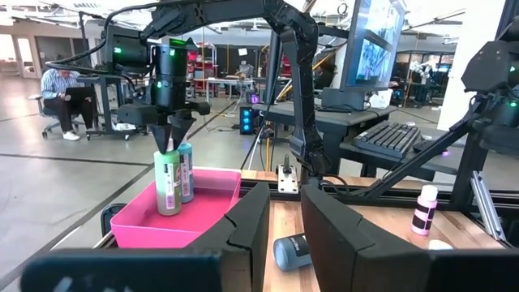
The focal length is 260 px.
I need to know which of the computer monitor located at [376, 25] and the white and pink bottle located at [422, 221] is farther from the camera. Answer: The computer monitor
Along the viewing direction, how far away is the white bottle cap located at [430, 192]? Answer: Approximately 51.5cm
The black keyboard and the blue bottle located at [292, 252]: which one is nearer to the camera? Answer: The blue bottle
